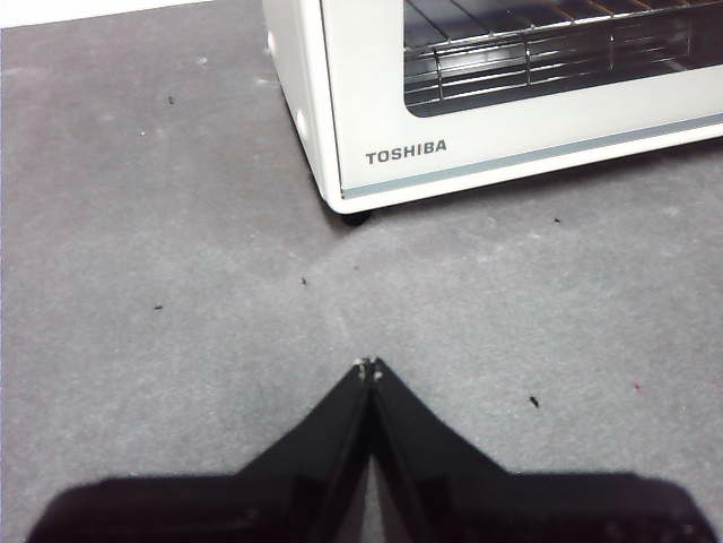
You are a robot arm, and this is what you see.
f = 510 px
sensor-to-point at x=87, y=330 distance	24.2 cm
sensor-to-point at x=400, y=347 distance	22.6 cm
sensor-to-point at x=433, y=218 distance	29.0 cm
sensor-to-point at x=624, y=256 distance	26.1 cm
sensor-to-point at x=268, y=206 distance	30.7 cm
